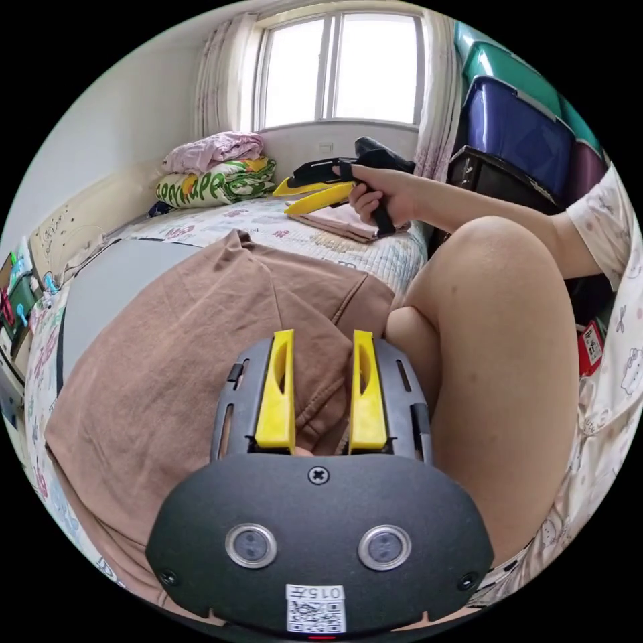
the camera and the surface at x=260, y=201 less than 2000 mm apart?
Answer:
yes
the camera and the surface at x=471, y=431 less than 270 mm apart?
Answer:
yes
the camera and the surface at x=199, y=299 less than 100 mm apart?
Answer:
no
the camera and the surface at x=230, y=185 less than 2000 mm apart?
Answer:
yes
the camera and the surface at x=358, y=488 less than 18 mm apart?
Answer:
no
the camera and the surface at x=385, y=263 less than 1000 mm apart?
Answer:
yes
